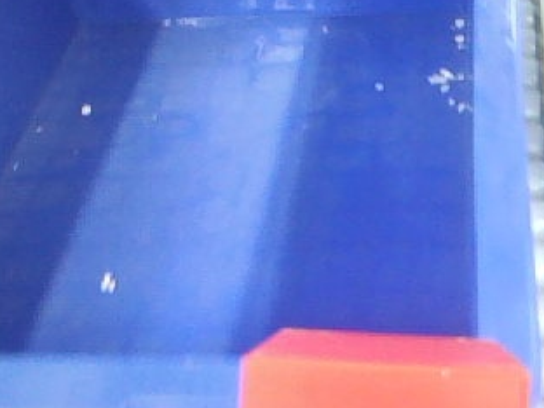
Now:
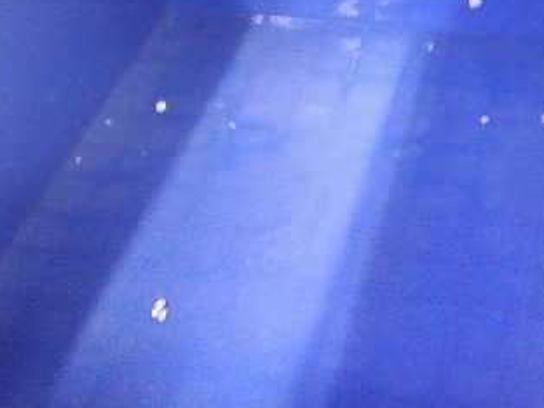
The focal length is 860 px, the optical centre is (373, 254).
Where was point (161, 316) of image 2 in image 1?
[110, 288]
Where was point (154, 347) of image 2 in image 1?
[107, 315]
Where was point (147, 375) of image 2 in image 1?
[104, 340]
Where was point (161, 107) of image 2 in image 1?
[86, 110]
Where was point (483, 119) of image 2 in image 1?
[378, 86]
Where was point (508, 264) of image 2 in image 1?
[410, 206]
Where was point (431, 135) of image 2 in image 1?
[333, 106]
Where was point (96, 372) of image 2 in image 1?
[58, 343]
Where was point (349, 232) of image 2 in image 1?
[269, 198]
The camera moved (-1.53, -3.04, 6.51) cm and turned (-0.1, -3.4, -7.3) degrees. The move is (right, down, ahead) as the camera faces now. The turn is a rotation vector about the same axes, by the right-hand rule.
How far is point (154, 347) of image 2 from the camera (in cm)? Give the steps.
Match in image 1: (107, 315)
Lens distortion: small
Without the rotation = (107, 315) rotated by (0.1, 3.4, 7.3) degrees = (156, 282)
Parallax in y = 282 - 347 = -65 px
Pixels from centre = 282 - 254 = 28 px
Depth = (focal length × move down - pixels from centre × move ahead) / parallax = (860 × (-3.04) - 28 × 6.51) / (-65) = (-2614.4 - 182.28) / (-65) = -2796.68 / (-65) = 43.0 cm
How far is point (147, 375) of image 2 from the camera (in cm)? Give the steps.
Match in image 1: (104, 340)
Lens distortion: small
Without the rotation = (104, 340) rotated by (0.1, 3.4, 7.3) degrees = (151, 306)
Parallax in y = 306 - 375 = -69 px
Pixels from centre = 306 - 254 = 52 px
Depth = (focal length × move down - pixels from centre × move ahead) / parallax = (860 × (-3.04) - 52 × 6.51) / (-69) = (-2614.4 - 338.52) / (-69) = -2952.92 / (-69) = 42.8 cm
